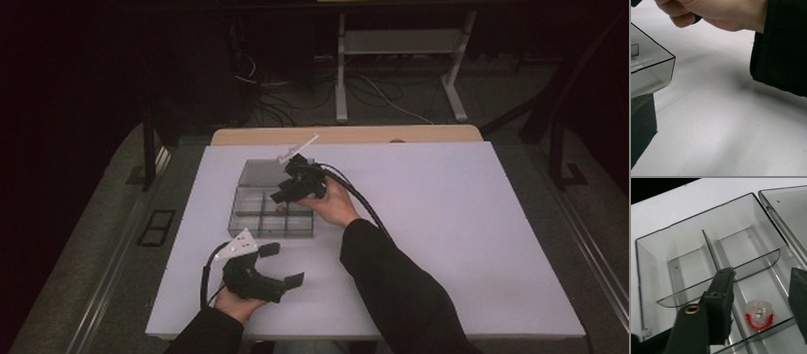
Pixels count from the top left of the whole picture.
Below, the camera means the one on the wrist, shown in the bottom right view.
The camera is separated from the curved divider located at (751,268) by 16.5 centimeters.
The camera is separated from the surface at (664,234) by 18.0 centimeters.
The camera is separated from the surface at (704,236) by 18.5 centimeters.
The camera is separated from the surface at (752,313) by 14.5 centimeters.
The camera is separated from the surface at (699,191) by 26.7 centimeters.
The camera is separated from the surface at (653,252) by 19.5 centimeters.
